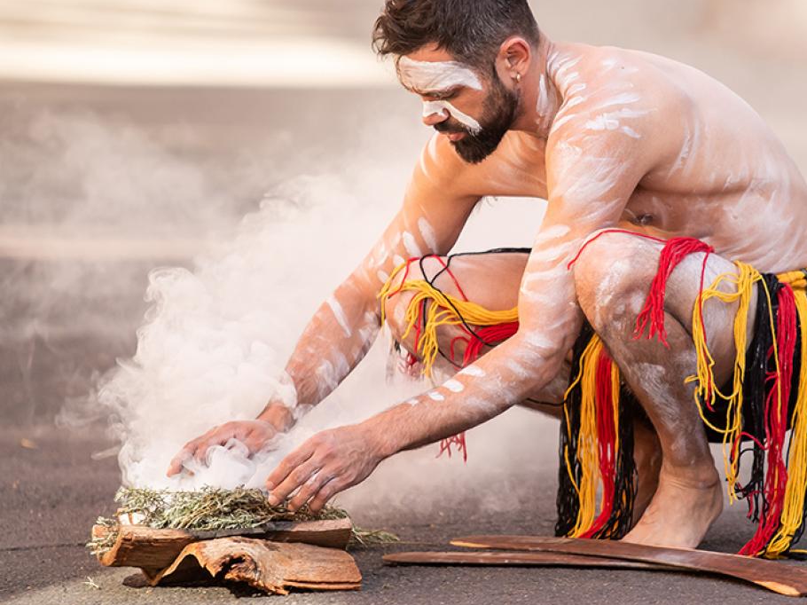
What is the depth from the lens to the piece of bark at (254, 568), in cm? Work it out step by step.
Edges: (158, 572), (359, 588)
Physical span across the line of sight: about 33.1 cm
Apparent span = sqrt((359 - 158)^2 + (588 - 572)^2) = 202 px
Focal length: about 2930 px
Distance from the camera = focal length * physical span / apparent span = 2930 * 33.1 / 202 = 480.1 cm
